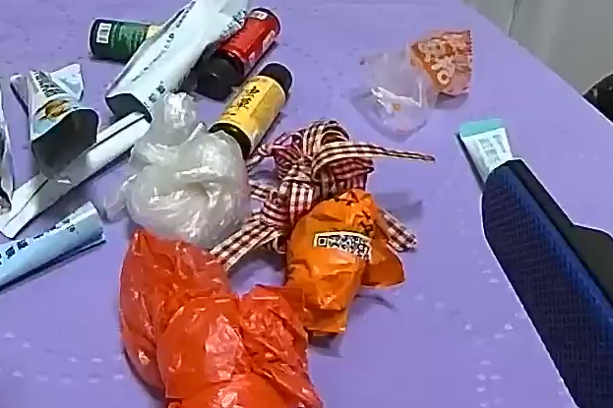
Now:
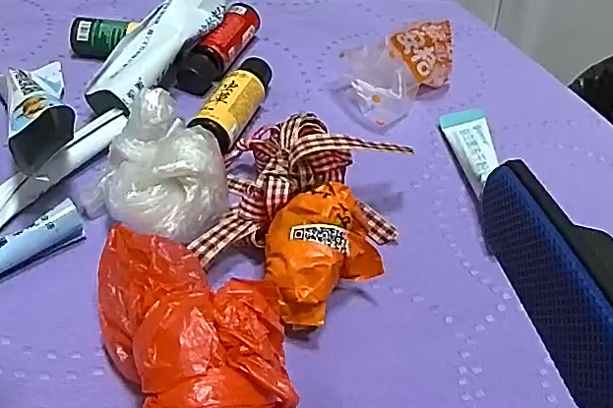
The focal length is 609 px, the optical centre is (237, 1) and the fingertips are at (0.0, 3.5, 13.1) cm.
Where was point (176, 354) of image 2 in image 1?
[201, 360]
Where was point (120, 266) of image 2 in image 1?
[144, 271]
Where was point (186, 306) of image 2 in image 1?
[212, 312]
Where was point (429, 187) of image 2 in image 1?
[449, 195]
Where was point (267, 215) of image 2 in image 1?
[289, 222]
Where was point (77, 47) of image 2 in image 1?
[97, 49]
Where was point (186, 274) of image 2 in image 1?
[210, 280]
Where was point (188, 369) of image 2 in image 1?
[213, 375]
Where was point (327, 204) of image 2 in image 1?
[350, 211]
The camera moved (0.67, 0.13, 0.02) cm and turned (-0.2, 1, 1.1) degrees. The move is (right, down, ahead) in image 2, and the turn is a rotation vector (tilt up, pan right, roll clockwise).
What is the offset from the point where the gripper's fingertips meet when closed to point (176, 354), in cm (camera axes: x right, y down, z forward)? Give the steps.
In image 1: (201, 360)
Lens distortion: too large to triangulate
Estimated depth ≈ 15.5 cm
Right of the camera ≈ -1.8 cm
Down from the camera ≈ 10.3 cm
From the fingertips = (right, down, depth) - fingertips = (-1.8, 10.3, 15.5) - (0.0, 3.5, 13.1) = (-1.8, 6.8, 2.4) cm
Would the fingertips close on that exact spot? no
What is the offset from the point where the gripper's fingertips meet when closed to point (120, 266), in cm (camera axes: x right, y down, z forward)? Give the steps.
In image 1: (144, 271)
Lens distortion: too large to triangulate
Estimated depth ≈ 19.3 cm
Right of the camera ≈ -4.0 cm
Down from the camera ≈ 9.2 cm
From the fingertips = (right, down, depth) - fingertips = (-4.0, 9.2, 19.3) - (0.0, 3.5, 13.1) = (-4.0, 5.7, 6.2) cm
Would the fingertips close on that exact spot? no
